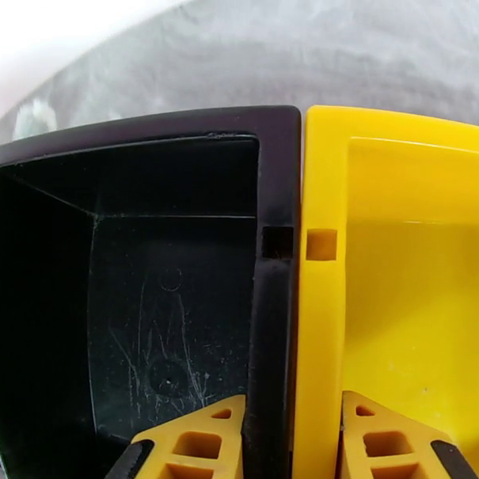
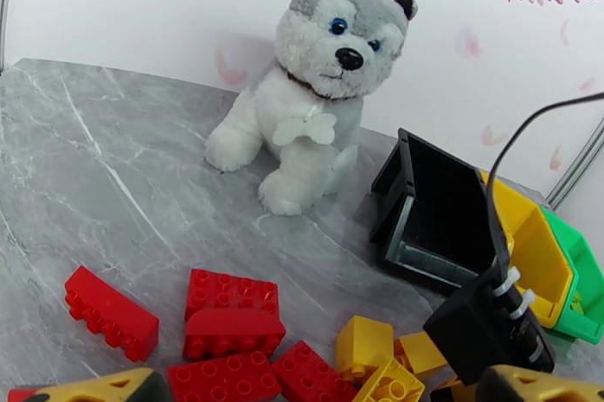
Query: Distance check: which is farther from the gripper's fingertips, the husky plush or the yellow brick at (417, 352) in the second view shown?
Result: husky plush
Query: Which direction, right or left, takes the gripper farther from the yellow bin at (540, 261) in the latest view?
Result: left
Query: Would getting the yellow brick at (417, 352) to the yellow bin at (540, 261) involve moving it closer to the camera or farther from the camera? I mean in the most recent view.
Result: farther
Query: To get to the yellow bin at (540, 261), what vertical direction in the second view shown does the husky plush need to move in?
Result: down
